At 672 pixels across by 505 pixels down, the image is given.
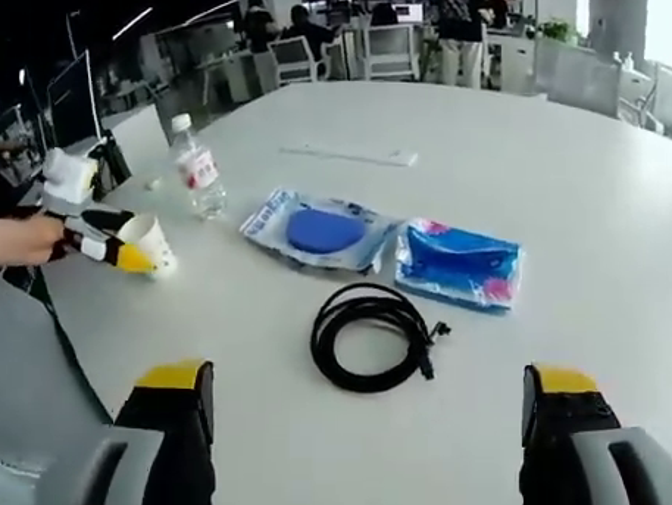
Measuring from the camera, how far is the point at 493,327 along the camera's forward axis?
272 millimetres

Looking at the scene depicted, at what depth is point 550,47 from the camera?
126.6 cm

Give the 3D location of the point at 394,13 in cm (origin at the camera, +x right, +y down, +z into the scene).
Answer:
(46.2, -201.7, 203.0)

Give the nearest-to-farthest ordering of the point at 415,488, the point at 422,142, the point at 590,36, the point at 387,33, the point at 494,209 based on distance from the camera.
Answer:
1. the point at 415,488
2. the point at 494,209
3. the point at 422,142
4. the point at 387,33
5. the point at 590,36

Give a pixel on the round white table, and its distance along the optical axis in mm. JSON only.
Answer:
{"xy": [572, 239], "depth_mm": 329}

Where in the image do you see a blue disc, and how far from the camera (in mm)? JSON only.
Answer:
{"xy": [319, 230], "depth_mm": 402}

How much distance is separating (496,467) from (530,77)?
8.061ft

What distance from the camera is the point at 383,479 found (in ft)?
0.632

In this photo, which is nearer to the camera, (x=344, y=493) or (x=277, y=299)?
(x=344, y=493)

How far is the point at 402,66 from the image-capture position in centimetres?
237.2

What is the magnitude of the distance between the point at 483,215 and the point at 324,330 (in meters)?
0.265

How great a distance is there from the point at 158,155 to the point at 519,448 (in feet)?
8.035

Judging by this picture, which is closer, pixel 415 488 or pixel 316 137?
pixel 415 488

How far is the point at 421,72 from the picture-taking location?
257.5cm

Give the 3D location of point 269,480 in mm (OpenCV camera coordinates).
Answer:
(-58, 188, 201)

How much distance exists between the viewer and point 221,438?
0.762 ft

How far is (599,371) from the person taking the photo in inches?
7.96

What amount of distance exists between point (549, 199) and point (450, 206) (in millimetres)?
169

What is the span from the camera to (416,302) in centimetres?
31.2

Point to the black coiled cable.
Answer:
[372, 334]
